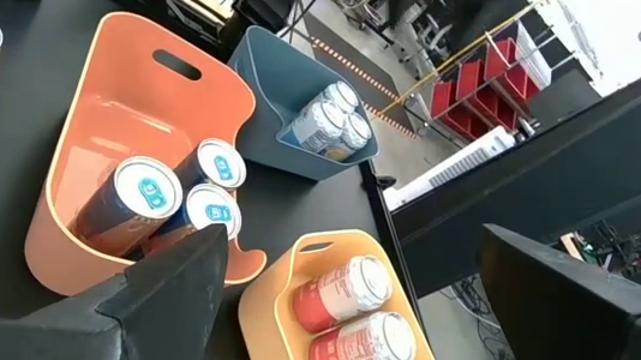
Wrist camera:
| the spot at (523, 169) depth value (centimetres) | 141.4 |
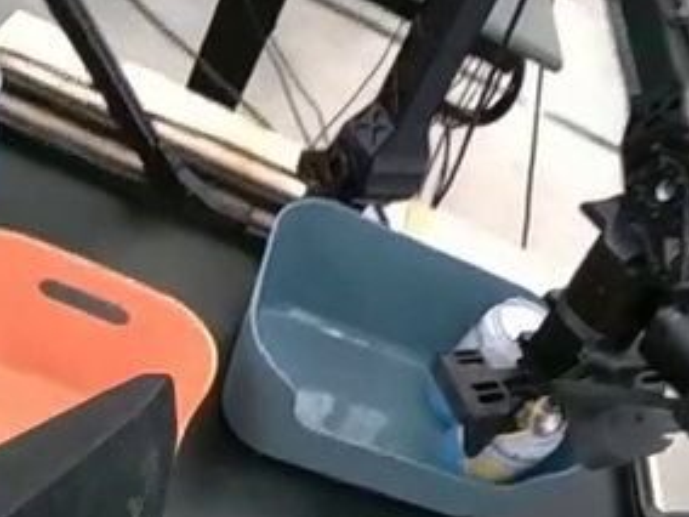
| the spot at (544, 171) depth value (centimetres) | 282.3 |
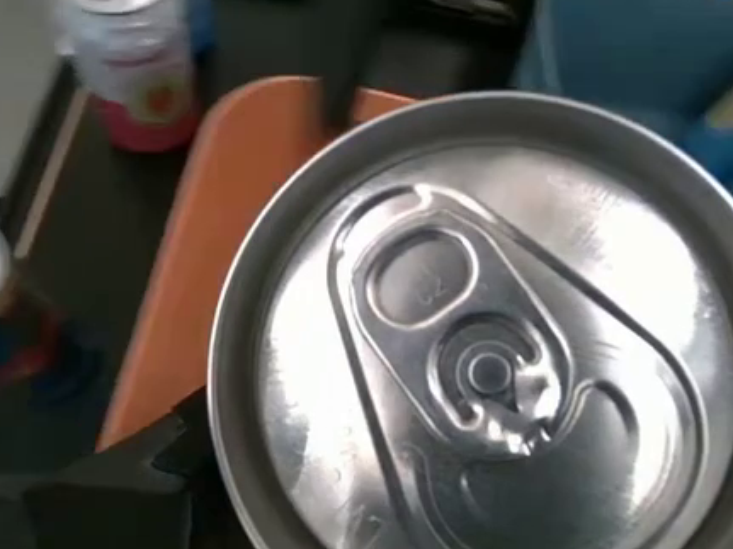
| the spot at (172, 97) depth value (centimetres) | 34.9 |
